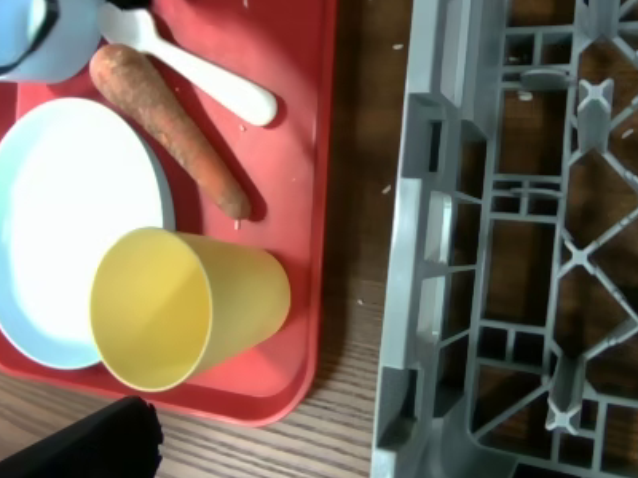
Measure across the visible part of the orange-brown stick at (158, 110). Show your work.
Physical span: about 13.3 cm
Endpoints: (98, 50), (247, 199)
Span in the image = sqrt((247 - 98)^2 + (199 - 50)^2) = 211 px
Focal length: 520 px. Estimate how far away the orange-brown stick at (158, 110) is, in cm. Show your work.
Depth = focal length * physical span / span in the image = 520 * 13.3 / 211 = 32.8 cm
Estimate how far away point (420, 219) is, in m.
0.177
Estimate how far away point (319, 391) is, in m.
0.302
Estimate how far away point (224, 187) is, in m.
0.305
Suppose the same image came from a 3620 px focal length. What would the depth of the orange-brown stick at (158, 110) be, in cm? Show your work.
Depth = focal length * physical span / span in the image = 3620 * 13.3 / 211 = 228.2 cm
